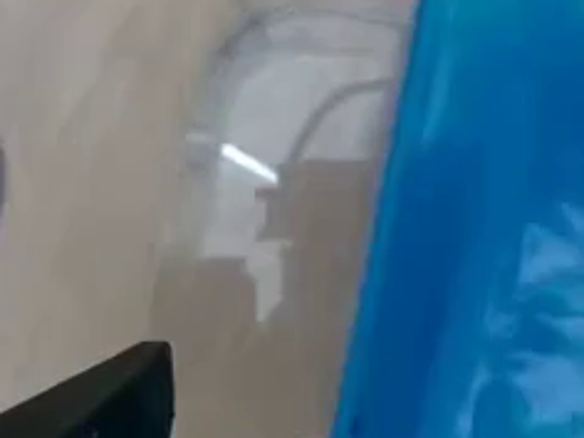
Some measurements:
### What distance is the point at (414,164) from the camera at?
Roughly 6.5 inches

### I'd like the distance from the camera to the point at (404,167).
Roughly 6.6 inches

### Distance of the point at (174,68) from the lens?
Roughly 6.9 inches

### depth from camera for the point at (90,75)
Roughly 6.9 inches

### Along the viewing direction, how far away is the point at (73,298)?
Roughly 6.9 inches

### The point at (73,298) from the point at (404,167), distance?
Roughly 3.0 inches

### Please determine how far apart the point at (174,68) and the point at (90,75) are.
Roughly 0.7 inches

